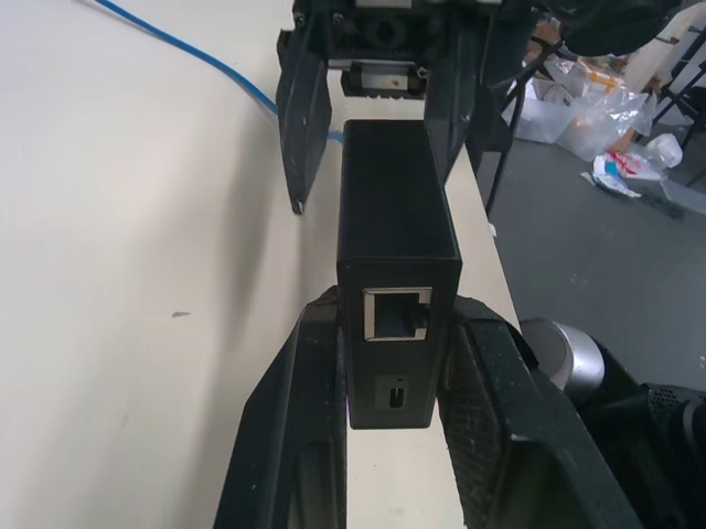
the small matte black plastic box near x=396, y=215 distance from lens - 7.9 cm.
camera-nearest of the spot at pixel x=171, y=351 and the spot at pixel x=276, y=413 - The spot at pixel x=276, y=413.
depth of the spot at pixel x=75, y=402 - 14.7 cm.
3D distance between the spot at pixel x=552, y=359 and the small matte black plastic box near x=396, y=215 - 36.9 cm.
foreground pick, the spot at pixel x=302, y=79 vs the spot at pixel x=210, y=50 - The spot at pixel x=302, y=79.
